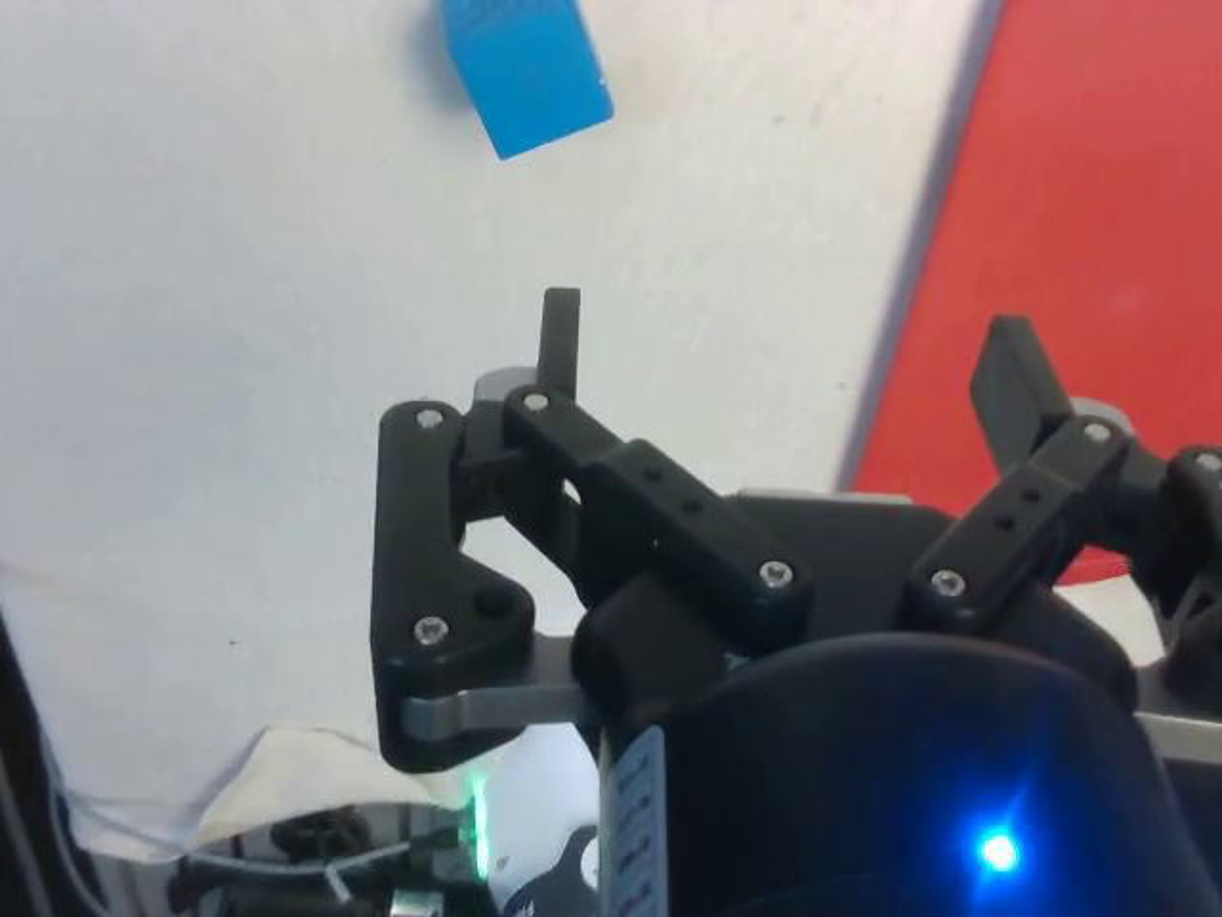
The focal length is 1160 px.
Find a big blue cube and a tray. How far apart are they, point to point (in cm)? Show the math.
Big blue cube: pixel (526, 73), depth: about 42.8 cm
Tray: pixel (1108, 230), depth: about 56.5 cm
Offset in the image plane: about 27.2 cm
Depth offset = 56.5 - 42.8 = 13.7 cm
Distance = sqrt(offset in the image plane^2 + depth offset^2) = sqrt(27.2^2 + 13.7^2) = 30.5 cm
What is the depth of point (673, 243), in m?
0.55
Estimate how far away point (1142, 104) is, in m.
0.52
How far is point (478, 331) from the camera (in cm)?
56.6
